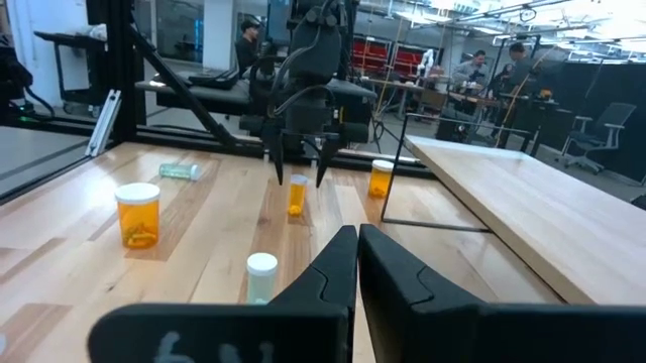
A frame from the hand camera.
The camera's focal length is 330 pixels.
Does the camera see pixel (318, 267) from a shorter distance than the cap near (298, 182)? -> yes
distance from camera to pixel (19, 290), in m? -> 0.293
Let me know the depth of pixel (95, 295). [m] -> 0.301
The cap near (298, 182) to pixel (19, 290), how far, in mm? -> 336
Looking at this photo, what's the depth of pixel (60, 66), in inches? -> 138.3
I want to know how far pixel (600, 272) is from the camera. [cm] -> 19.1
